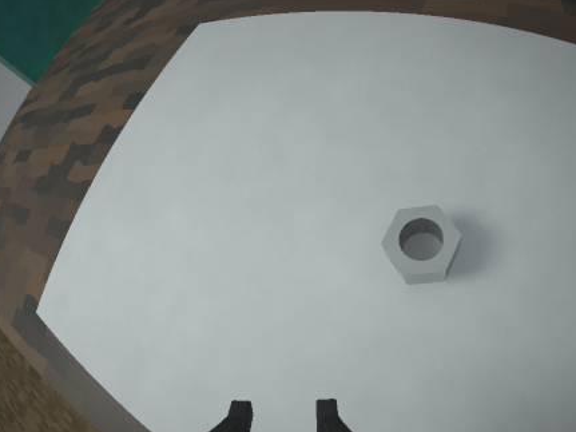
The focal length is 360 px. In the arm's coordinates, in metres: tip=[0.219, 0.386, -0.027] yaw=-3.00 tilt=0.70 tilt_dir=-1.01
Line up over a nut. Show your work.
Nut: at (416, 225)
Going straight down, the gripper lands at: (334, 399)
Offset right in the image ≈ 0.047 m
Offset up in the image ≈ 0.077 m
Image right, in the arm's axes = (cos(yaw), sin(yaw)) = (cos(-3.00), sin(-3.00)) = (-0.990, -0.141)
Image up, in the arm's axes = (-sin(yaw), cos(yaw)) = (0.141, -0.990)
Move = offset right × image right + offset up × image up = 0.047 × (-0.990, -0.141) + 0.077 × (0.141, -0.990) = (-0.036, -0.083) m
Goal = tip + move = (0.219, 0.386) + (-0.036, -0.083) = (0.183, 0.303) m
Distance to move = √((-0.036)² + (-0.083)²) = 0.090 m
Lined up to begin with (within 0.02 m)? 0.090 ≥ 0.02, so no
